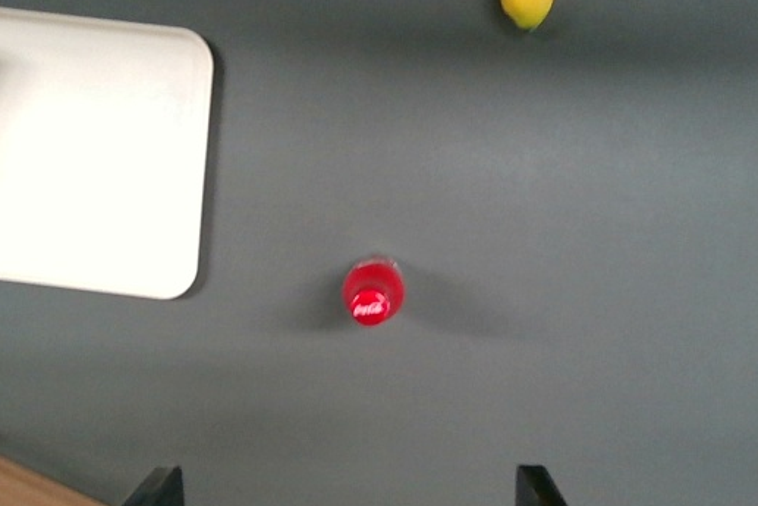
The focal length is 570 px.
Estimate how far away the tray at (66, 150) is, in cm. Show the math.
True size: about 26.9 cm
Edges: (33, 283), (64, 16)
Size in pixels = sqrt((64 - 33)^2 + (283 - 16)^2) = 269 px
Depth = focal length * true size / size in pixels = 570 * 26.9 / 269 = 57.0 cm
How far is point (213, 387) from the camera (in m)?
0.588
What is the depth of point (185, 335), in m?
0.583
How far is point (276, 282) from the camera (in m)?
0.575
